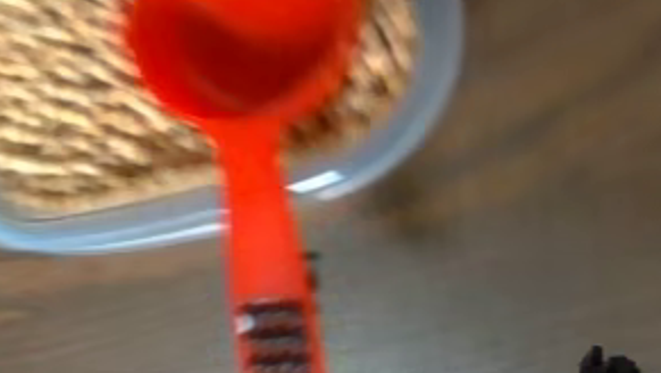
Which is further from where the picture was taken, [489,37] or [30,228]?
[489,37]

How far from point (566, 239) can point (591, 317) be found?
0.080 feet

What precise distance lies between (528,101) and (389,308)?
0.261 ft

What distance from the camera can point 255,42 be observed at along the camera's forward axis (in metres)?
0.196

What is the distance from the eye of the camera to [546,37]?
240mm

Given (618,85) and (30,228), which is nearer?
(30,228)

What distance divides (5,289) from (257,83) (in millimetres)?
166

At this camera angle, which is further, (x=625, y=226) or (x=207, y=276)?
(x=207, y=276)

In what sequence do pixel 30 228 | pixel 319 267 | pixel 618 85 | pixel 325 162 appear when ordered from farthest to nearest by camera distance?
pixel 319 267 > pixel 618 85 > pixel 30 228 > pixel 325 162

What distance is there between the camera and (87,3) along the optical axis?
0.714 ft

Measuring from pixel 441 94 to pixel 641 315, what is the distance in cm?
10.5

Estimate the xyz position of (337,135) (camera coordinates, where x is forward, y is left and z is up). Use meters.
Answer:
(0.204, -0.001, 0.014)

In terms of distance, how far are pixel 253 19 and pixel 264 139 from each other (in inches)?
1.43

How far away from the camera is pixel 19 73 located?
218 mm

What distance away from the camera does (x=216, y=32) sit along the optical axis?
0.199m

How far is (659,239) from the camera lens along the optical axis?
0.774 feet

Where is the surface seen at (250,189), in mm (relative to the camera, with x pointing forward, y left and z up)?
(182, 20, -1)

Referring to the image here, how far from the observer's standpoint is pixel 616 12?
0.235 meters

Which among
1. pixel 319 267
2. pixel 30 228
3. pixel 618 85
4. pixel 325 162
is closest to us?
pixel 325 162

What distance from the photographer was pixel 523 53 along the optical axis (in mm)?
241

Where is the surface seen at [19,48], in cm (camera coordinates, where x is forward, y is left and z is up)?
(21.8, 9.7, 4.3)

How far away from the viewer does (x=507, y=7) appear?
241mm

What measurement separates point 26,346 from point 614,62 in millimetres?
238
